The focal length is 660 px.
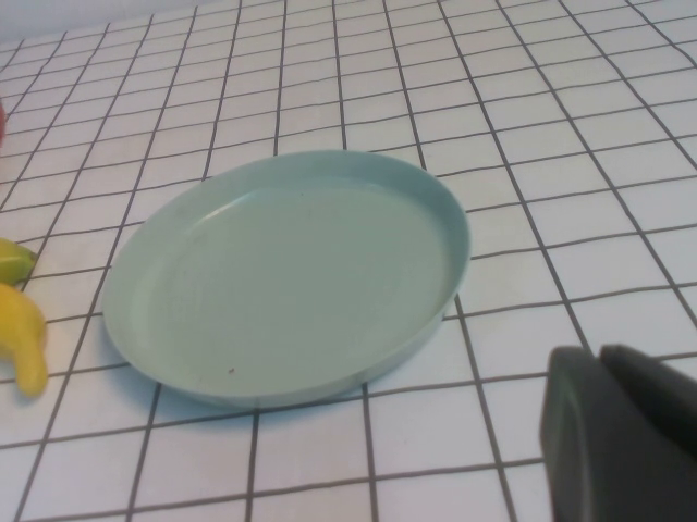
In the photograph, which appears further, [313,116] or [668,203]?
[313,116]

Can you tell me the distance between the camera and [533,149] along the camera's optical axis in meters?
0.439

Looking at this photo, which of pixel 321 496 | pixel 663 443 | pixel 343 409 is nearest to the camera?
pixel 663 443

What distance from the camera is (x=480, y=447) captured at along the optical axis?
0.274m

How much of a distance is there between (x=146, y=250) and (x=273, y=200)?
0.284ft

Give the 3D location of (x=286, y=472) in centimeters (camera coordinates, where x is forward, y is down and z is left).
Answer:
(28.3, 8.4, 2.5)

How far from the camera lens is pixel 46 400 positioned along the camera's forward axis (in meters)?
0.338

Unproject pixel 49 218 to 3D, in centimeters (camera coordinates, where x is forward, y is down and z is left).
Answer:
(46.0, -4.0, 20.5)

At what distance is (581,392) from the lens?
9.9 cm

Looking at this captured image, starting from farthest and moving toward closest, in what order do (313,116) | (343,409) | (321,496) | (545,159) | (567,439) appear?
(313,116)
(545,159)
(343,409)
(321,496)
(567,439)

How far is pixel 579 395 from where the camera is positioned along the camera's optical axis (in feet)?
0.323

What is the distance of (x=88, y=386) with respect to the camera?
0.340 m

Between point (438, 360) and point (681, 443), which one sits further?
point (438, 360)

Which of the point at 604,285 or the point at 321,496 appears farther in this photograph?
the point at 604,285

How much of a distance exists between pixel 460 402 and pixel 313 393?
65 mm

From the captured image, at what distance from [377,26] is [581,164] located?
11.60 inches

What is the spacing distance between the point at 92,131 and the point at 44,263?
175 mm

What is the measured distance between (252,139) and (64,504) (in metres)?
0.295

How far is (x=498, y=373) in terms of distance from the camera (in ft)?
0.992

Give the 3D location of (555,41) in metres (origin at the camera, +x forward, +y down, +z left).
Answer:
(0.553, -0.194, -0.174)

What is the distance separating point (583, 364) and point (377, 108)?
1.405 feet

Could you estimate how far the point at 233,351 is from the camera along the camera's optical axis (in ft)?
1.102

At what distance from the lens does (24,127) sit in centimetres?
58.3
